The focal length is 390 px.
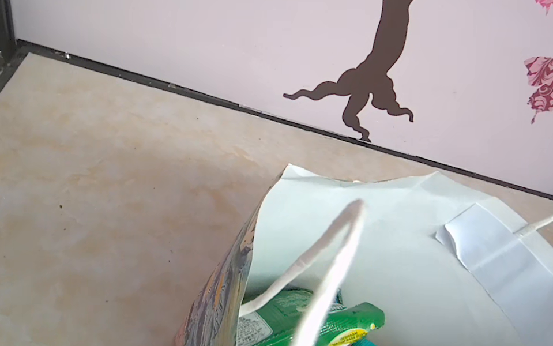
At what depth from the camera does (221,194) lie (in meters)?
0.527

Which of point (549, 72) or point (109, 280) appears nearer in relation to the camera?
point (109, 280)

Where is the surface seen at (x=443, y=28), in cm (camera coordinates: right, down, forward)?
(26.0, -21.2, 65.0)

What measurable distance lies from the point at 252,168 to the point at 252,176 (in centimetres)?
1.6

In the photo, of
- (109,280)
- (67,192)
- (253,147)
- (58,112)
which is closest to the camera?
(109,280)

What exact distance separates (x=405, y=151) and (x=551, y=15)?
0.965 feet

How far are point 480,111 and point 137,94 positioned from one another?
61.5cm

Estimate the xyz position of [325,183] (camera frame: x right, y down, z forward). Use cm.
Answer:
(2.5, 0.6, 21.1)

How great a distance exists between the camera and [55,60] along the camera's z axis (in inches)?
22.45

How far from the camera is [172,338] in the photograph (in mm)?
381

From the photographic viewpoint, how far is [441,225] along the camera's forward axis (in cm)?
27.8

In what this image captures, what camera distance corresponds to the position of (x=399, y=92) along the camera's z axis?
0.718m

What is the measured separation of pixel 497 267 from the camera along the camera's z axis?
26.6 cm

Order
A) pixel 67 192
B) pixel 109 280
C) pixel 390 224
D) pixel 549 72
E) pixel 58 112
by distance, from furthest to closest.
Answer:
pixel 549 72
pixel 58 112
pixel 67 192
pixel 109 280
pixel 390 224

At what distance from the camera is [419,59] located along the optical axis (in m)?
0.680

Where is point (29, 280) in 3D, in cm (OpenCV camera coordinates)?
(-24.8, 10.1, 36.2)

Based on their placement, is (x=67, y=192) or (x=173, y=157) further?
(x=173, y=157)

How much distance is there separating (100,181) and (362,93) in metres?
0.468

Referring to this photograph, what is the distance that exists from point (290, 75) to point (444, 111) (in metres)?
0.299

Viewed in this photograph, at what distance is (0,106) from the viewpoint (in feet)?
1.574

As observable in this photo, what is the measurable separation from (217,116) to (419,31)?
0.347 metres

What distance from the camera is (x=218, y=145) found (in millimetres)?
587

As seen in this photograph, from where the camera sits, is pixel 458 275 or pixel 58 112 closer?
pixel 458 275
